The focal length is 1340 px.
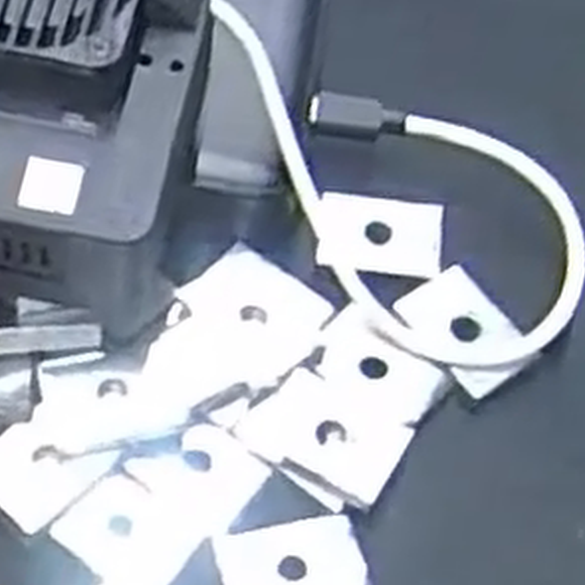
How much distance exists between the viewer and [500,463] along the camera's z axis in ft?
0.923

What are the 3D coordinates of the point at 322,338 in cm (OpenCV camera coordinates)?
(0.6, 1.0, 28.5)

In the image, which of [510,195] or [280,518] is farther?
[510,195]

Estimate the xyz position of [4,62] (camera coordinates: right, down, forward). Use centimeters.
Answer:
(-5.2, -4.2, 24.0)

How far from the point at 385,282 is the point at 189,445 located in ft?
0.198

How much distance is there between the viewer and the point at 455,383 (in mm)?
289

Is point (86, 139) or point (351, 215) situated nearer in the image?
point (86, 139)

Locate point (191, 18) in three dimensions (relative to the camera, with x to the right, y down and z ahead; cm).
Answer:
(-1.9, -5.2, 25.7)

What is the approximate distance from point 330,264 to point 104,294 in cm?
6.0

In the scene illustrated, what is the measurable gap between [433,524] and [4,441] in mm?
88

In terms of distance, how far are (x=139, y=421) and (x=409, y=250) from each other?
0.077 meters

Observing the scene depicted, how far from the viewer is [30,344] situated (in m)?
0.264

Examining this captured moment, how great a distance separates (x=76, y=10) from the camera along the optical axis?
0.246 m

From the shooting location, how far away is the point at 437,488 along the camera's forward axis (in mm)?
276

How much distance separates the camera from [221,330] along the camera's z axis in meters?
0.279

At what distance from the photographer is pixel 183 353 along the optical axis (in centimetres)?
27.5

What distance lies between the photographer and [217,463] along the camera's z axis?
270 mm

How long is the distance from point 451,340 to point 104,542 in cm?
8.8

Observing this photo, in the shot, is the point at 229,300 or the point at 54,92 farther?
the point at 229,300

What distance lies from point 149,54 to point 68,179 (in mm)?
32

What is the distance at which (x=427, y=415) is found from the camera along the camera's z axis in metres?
0.284
